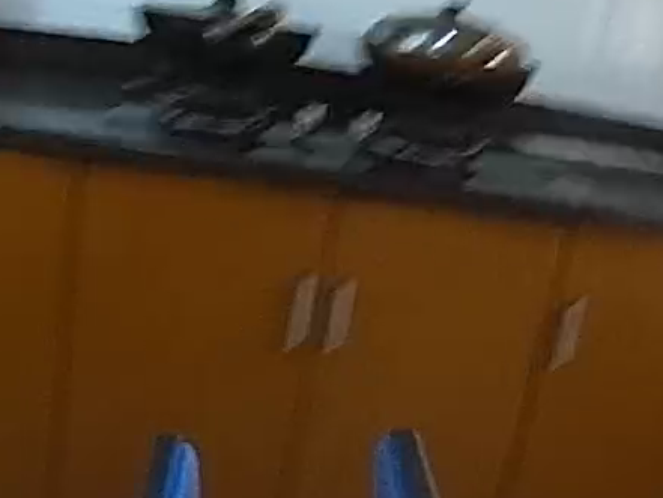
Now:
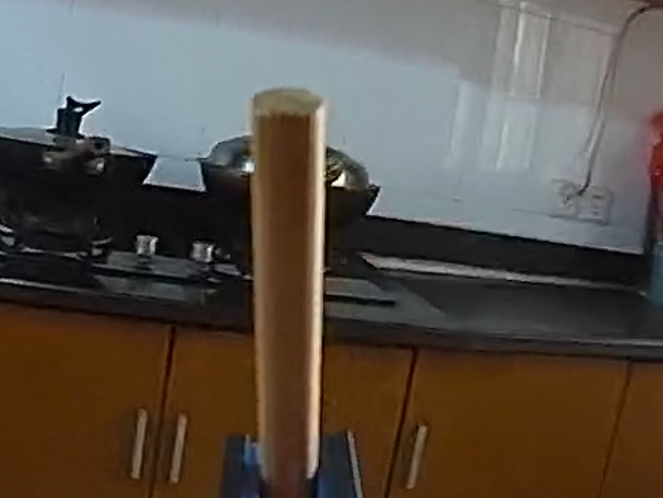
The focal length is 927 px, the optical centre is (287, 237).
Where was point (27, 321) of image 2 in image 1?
[194, 189]
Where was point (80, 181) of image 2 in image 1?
[240, 56]
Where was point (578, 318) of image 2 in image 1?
out of view
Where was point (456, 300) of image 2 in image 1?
[606, 182]
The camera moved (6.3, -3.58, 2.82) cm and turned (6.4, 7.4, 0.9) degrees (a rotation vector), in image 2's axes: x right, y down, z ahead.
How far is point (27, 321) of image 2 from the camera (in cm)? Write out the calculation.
In image 1: (194, 189)
Lens distortion: too large to triangulate
Depth ≈ 126.1 cm
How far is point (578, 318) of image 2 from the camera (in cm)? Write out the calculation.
In image 1: out of view, so can't triangulate
Depth ≈ 163.3 cm
